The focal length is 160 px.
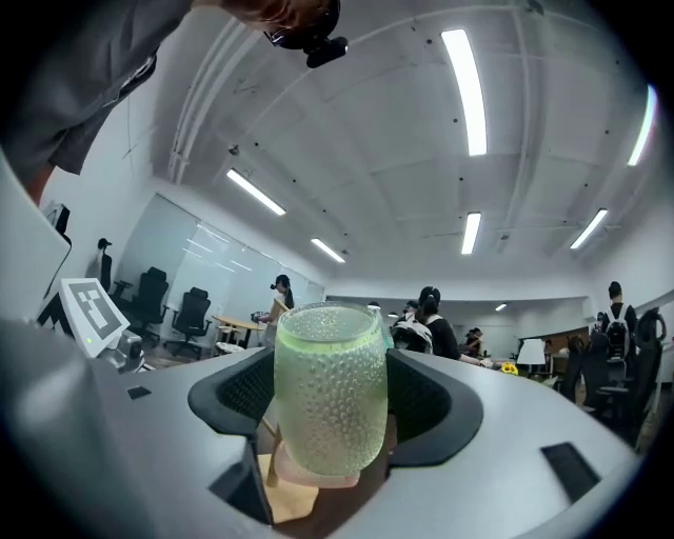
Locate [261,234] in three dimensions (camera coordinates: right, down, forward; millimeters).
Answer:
(-1752, -880, 3605)

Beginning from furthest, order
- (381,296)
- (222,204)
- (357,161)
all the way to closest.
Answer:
(381,296) > (222,204) > (357,161)

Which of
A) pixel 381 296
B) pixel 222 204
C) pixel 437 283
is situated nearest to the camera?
pixel 222 204

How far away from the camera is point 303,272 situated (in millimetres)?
4596

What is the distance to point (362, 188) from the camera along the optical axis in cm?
290.9

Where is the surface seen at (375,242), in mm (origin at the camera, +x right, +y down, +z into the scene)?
(1185, -805, 4461)

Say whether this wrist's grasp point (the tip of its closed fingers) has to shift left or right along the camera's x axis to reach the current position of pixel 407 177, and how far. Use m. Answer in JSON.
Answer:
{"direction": "right", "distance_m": 1.282}

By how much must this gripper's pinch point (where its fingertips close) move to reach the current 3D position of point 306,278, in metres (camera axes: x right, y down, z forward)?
(-0.804, 0.182, 4.576)

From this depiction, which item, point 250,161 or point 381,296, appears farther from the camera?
point 381,296

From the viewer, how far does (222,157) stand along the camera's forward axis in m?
2.549

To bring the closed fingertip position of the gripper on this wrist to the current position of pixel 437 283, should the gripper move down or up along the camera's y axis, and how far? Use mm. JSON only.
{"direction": "down", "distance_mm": 287}

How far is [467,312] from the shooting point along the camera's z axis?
12.918ft

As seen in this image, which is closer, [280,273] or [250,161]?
[250,161]

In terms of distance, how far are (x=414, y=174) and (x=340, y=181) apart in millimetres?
1364

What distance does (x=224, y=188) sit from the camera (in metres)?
2.826

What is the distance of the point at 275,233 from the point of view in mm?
3891

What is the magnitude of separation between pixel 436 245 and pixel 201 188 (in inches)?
221.19

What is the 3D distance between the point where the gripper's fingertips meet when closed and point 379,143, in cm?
285.0

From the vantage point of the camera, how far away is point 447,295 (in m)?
3.488

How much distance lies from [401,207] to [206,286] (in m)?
4.266

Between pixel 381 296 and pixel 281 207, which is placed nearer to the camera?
pixel 281 207

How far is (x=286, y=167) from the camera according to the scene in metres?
2.743

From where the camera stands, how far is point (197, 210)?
96.81 inches

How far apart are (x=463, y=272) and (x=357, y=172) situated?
3.482 metres

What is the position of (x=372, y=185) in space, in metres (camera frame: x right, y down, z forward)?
(0.728, -1.626, 2.794)

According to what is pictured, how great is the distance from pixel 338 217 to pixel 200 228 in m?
3.079

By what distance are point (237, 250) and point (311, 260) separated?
7.199 ft
